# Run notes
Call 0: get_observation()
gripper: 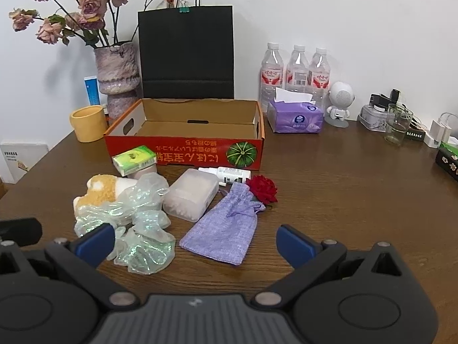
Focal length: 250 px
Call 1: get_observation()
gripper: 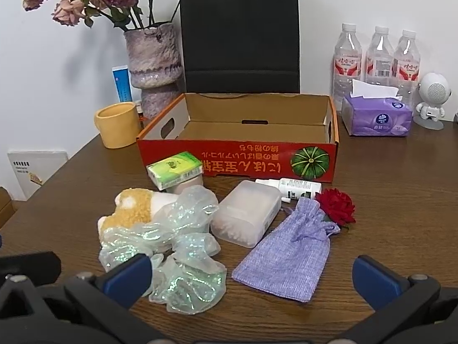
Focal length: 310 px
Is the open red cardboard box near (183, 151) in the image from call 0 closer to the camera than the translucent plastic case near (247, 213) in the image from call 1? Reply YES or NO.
NO.
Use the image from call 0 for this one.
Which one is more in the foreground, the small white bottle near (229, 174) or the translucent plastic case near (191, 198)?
The translucent plastic case.
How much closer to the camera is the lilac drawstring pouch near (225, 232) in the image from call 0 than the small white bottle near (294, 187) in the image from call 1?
3.6 inches.
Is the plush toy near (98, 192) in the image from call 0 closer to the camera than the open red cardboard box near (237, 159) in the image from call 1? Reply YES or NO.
YES.
